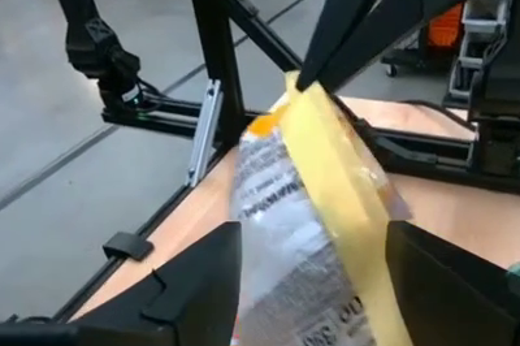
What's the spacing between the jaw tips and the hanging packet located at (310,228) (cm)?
0.4 centimeters
